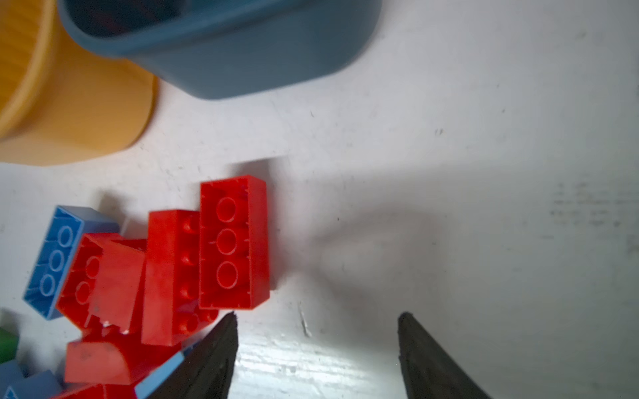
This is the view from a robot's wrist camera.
Camera distance of the point at x=221, y=27? Report lengths in centimeters. Tell me briefly. Answer: Depth: 8.3 cm.
How far is the point at x=548, y=360 from me, looking through this camera? Report lengths in centimeters. Tell me briefly. Answer: Its depth is about 9.6 cm.
Tell me the distance from the viewpoint to the point at x=159, y=241. Report lengths in centimeters. Tell me briefly. Answer: It's 11.9 cm away.
distance from camera to the point at x=477, y=235? Report lengths in centimeters. Tell me briefly. Answer: Roughly 10.8 cm from the viewpoint.
